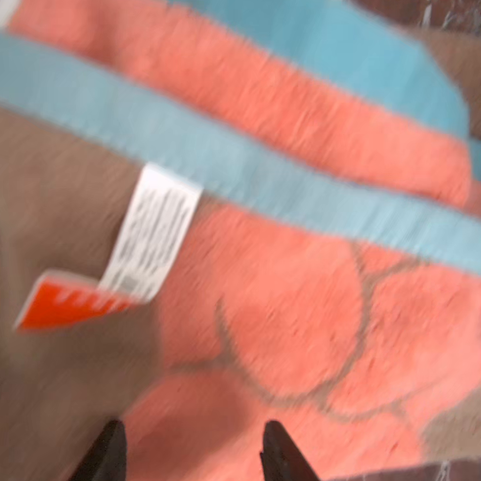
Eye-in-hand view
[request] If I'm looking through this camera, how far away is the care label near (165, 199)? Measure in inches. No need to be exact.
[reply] 3
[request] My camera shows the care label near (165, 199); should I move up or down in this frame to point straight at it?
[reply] up
